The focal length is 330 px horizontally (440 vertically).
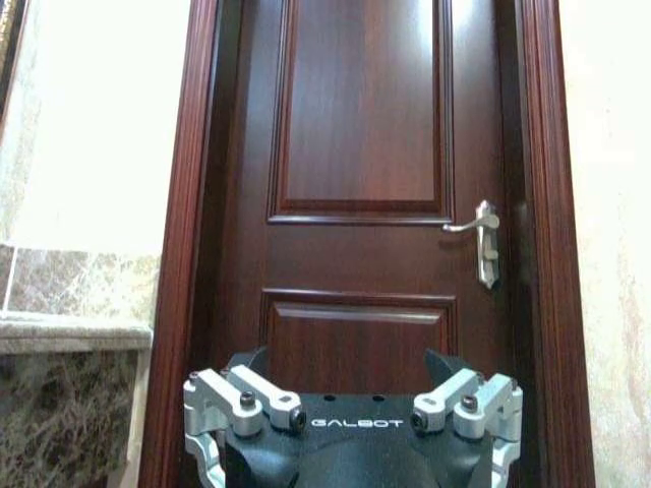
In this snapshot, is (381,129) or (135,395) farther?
(381,129)

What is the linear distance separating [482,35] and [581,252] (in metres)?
0.446

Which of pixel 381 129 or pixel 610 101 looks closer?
pixel 610 101

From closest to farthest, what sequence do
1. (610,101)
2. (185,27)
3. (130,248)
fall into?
(610,101)
(130,248)
(185,27)

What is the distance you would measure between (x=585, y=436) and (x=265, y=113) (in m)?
0.825

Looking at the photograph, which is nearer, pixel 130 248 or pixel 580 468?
pixel 580 468

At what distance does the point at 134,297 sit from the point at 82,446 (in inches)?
8.60

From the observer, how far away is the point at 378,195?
0.780 m

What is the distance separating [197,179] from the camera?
0.735 meters

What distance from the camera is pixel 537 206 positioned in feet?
1.999

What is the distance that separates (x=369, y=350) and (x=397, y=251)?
0.175 m

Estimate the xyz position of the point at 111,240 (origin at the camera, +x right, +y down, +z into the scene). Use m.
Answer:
(-0.481, -0.013, 0.730)

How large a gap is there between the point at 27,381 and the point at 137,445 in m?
0.252

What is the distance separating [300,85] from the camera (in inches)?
33.77

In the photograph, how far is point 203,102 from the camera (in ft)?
2.508

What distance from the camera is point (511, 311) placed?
68.1 centimetres

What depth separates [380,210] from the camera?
2.535ft

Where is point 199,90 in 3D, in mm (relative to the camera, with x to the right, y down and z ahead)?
(-301, -274, 770)

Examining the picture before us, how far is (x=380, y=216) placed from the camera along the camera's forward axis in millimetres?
771

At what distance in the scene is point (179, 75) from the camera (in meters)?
0.785

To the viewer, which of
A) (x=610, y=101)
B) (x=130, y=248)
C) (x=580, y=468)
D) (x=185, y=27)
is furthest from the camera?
(x=185, y=27)

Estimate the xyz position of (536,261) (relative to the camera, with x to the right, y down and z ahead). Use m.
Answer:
(0.374, 0.018, 0.599)

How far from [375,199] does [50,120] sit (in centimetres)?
80.9
